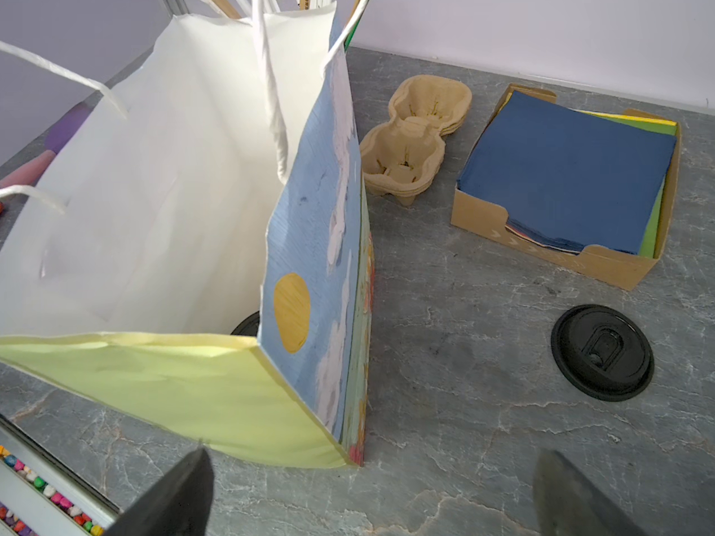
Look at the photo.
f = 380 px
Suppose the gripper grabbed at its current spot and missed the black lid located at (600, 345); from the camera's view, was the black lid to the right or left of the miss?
right
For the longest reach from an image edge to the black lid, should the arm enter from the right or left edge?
left
